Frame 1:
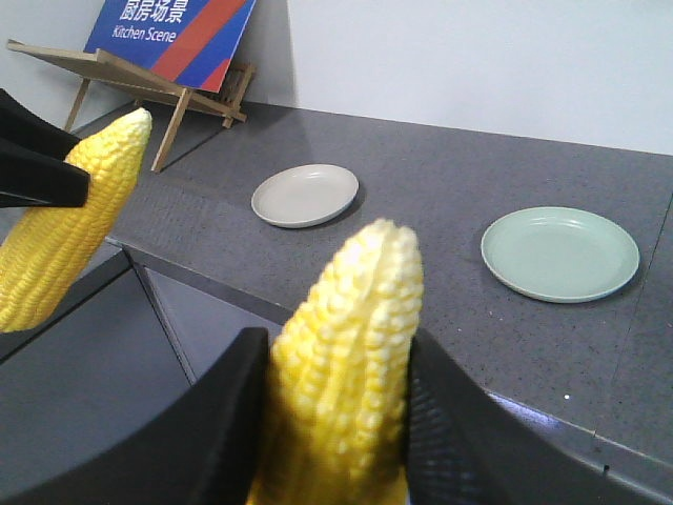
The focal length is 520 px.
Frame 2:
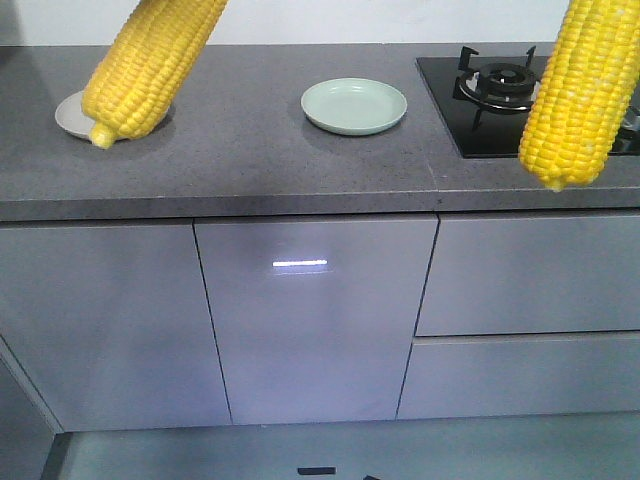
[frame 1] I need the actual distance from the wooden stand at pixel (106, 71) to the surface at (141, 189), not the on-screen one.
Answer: Just about 11.0 inches.
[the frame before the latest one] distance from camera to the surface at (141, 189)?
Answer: Approximately 42.4 inches.
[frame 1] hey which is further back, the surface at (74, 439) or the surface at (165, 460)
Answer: The surface at (74, 439), I'd say.
